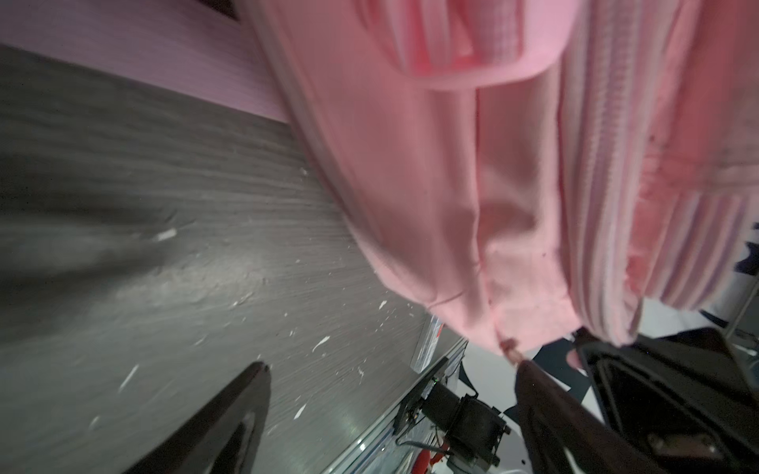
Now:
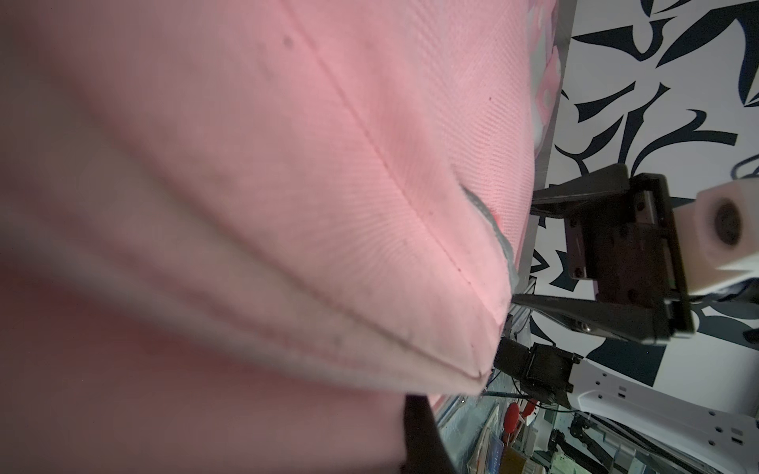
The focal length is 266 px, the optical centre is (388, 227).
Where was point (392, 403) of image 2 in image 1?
moved
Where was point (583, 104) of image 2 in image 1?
hidden
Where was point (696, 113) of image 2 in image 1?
hidden
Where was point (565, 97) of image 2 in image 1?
hidden
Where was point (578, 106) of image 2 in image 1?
hidden
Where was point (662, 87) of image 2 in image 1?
hidden
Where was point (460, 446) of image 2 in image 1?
out of view
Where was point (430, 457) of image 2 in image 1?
on the gripper
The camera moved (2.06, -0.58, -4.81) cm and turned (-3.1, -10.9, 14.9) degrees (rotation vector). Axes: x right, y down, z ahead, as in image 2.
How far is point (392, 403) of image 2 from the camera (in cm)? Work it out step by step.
Same point in image 1: it moved, so can't triangulate
Estimated depth: about 7.0 cm
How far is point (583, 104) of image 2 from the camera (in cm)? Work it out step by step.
Same point in image 1: hidden, so can't triangulate
Estimated depth: about 64.1 cm
